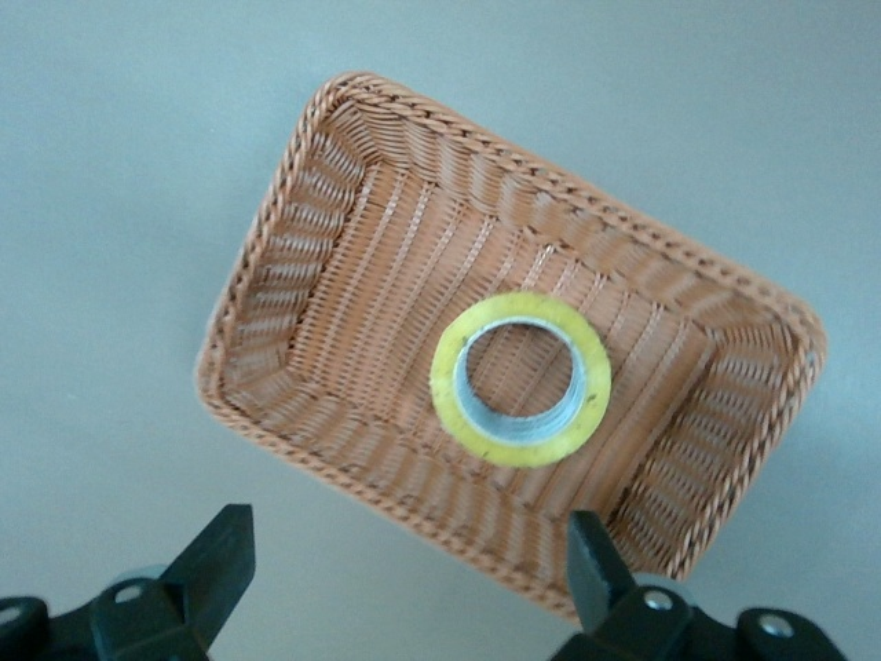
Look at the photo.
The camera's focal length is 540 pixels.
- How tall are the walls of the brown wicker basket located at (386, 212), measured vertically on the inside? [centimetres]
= 6.0
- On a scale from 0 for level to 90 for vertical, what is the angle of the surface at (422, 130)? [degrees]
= 70
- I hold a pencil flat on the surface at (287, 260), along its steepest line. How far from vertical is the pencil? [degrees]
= 27
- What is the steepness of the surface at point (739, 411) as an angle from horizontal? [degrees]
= 70
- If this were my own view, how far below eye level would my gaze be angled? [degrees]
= 80
